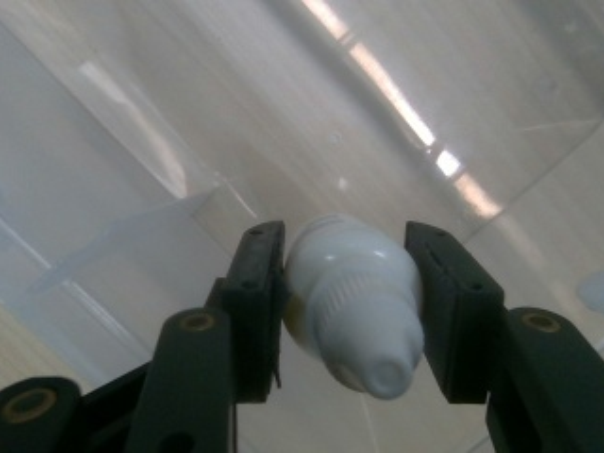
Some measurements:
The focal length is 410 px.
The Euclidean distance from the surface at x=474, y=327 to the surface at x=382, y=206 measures 4.5 inches.
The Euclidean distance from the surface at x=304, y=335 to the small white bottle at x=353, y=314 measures 0.6 inches.
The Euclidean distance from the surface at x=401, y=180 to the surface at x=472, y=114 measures 1.6 inches.
